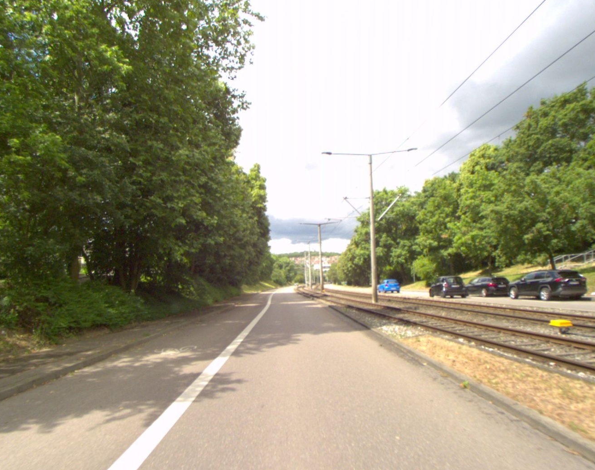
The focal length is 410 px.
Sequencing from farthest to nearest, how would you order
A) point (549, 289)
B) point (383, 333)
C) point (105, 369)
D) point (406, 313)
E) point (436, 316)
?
point (549, 289) → point (406, 313) → point (436, 316) → point (383, 333) → point (105, 369)

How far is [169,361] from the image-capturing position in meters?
8.89

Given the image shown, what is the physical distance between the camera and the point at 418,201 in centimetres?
5945

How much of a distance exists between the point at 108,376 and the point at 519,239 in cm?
2984

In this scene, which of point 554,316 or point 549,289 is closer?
point 554,316

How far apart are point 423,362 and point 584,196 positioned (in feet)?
69.9

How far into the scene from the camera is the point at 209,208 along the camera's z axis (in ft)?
63.2

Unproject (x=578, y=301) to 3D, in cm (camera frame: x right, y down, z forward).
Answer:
(1470, 355, 2178)

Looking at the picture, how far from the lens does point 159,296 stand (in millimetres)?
22071

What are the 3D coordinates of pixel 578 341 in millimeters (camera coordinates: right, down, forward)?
(6699, 2559, 9770)

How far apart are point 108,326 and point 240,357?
650 centimetres

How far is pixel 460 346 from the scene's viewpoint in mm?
8987

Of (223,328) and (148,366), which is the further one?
(223,328)

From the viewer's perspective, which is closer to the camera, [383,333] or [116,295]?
[383,333]

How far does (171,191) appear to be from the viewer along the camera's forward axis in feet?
44.1

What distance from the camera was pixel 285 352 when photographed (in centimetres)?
952

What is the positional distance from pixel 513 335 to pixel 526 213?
2227 cm

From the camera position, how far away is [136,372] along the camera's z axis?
25.8ft

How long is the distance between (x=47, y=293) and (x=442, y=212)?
41.1 m

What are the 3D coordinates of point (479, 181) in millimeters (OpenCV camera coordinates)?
(15996, -4550, 37763)

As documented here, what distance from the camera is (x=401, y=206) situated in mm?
57689

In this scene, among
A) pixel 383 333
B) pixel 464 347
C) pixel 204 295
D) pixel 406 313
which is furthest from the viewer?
pixel 204 295

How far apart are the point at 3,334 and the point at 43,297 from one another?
49.7 inches
